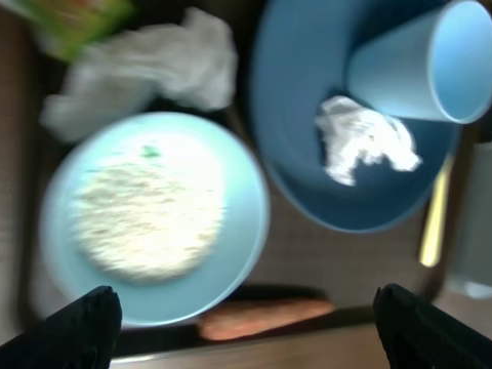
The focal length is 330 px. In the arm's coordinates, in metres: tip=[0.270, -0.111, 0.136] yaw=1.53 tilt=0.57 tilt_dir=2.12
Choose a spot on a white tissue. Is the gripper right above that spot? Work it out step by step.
White tissue: pixel (367, 136)
Going straight down, the gripper lands at: (146, 211)
Offset right in the picture ≈ 0.161 m
Offset up in the picture ≈ 0.048 m
Picture right, in the arm's axes = (cos(yaw), sin(yaw)) = (cos(1.53), sin(1.53)) = (0.041, 0.999)
Picture up, in the arm's axes = (-sin(yaw), cos(yaw)) = (-0.999, 0.041)
Move = offset right × picture right + offset up × picture up = 0.161 × (0.041, 0.999) + 0.048 × (-0.999, 0.041) = (-0.041, 0.163) m
Target = tip + move = (0.270, -0.111) + (-0.041, 0.163) = (0.229, 0.052) m
Length of the move = √((-0.041)² + 0.163²) = 0.168 m
Lined up (within 0.02 m)? 0.168 ≥ 0.02, so no
